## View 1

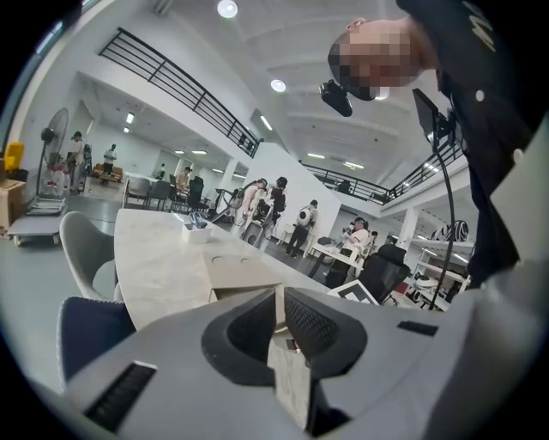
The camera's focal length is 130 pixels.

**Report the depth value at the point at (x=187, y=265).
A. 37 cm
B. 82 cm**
A

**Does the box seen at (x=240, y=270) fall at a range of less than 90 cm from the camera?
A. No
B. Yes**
B

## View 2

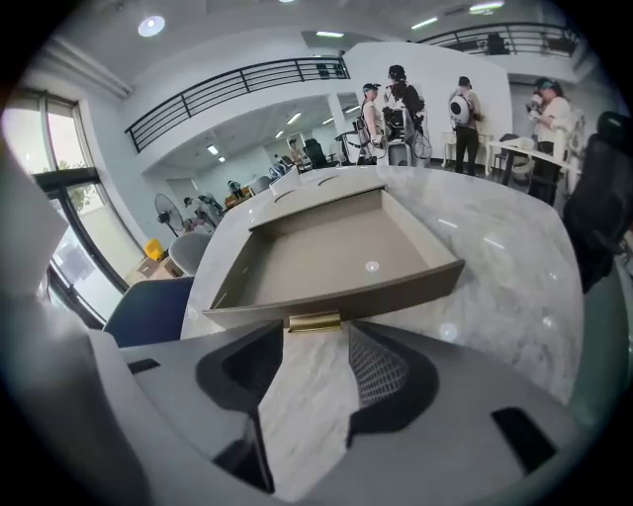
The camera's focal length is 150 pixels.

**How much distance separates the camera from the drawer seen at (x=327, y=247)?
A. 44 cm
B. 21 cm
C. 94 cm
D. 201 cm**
B

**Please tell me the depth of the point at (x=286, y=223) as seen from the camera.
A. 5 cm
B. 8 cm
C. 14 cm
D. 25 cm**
D

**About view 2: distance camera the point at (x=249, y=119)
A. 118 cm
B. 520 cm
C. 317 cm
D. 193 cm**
C

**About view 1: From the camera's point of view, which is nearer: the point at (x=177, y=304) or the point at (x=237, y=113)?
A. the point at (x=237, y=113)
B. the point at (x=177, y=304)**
B

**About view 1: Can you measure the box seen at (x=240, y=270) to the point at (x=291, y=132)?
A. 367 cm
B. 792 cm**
B

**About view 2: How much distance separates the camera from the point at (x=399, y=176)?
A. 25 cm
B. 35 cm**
B

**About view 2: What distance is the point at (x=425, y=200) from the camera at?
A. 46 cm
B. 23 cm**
B

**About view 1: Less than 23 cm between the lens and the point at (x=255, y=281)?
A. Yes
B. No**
B

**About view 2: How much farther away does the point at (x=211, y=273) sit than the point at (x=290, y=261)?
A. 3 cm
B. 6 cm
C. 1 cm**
B

